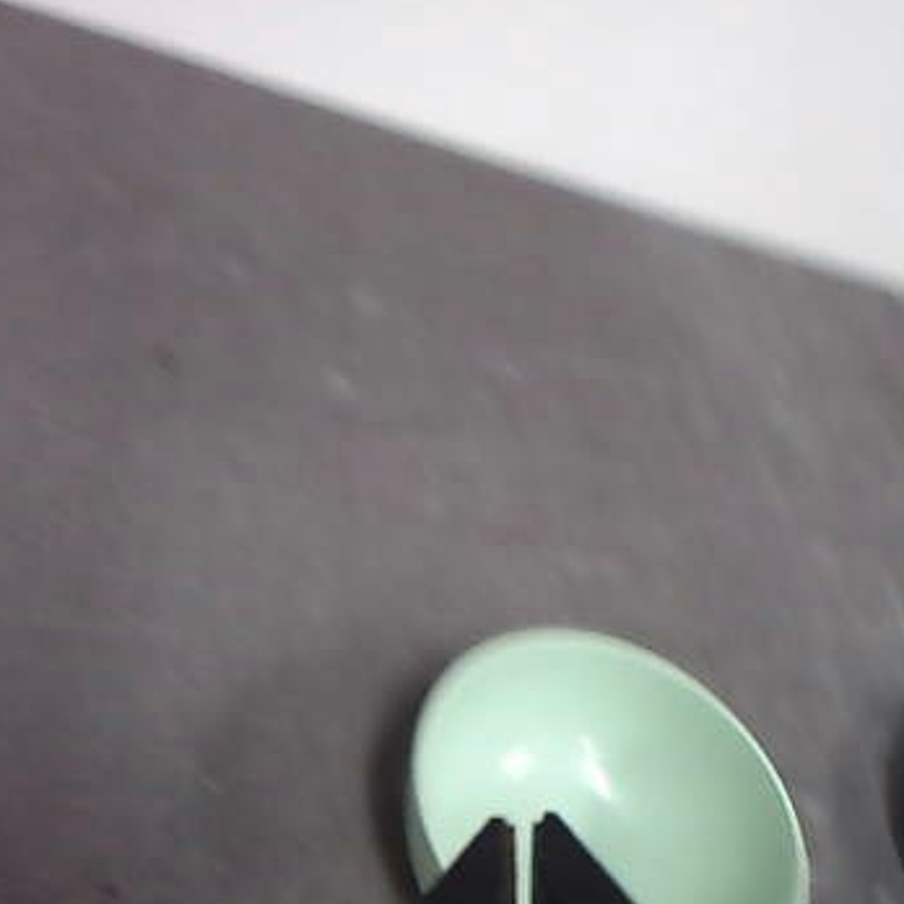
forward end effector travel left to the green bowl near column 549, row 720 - 26.9cm
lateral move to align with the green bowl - 0.7cm to the right
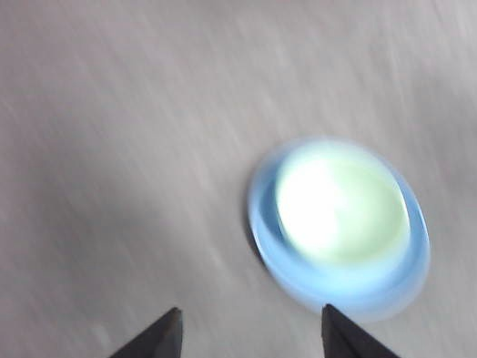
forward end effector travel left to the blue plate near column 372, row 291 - 27.6cm
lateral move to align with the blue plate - 12.4cm to the right
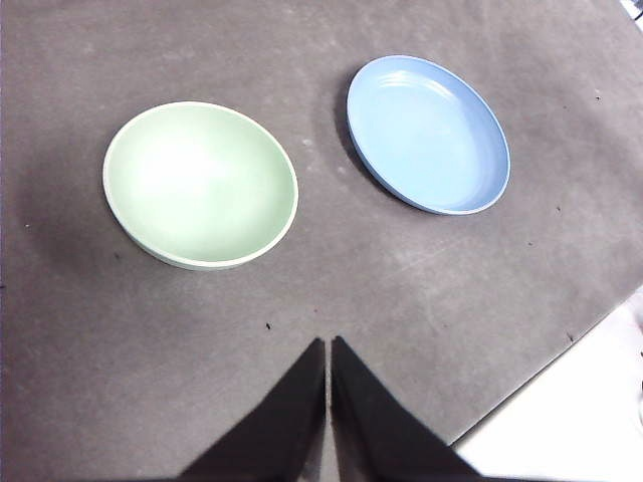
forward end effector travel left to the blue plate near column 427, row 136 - 42.1cm
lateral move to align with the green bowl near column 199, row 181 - 10.9cm to the left
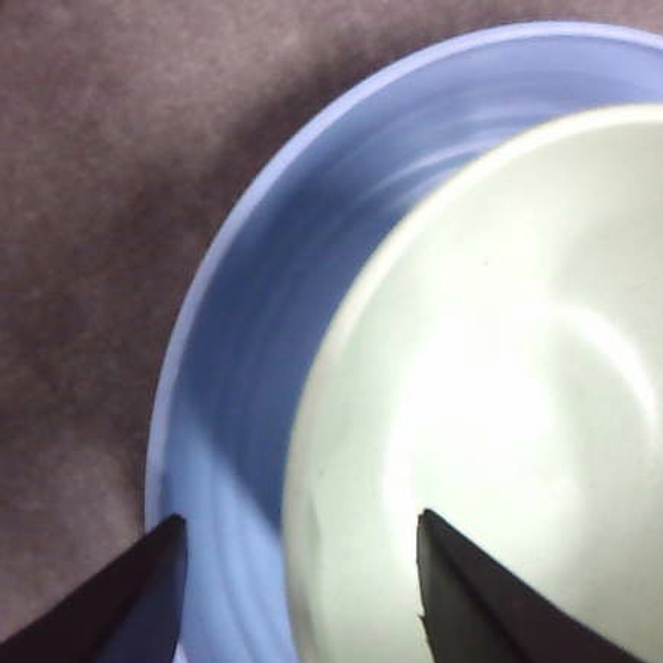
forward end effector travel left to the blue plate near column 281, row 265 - 4.1cm
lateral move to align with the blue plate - 0.6cm to the left
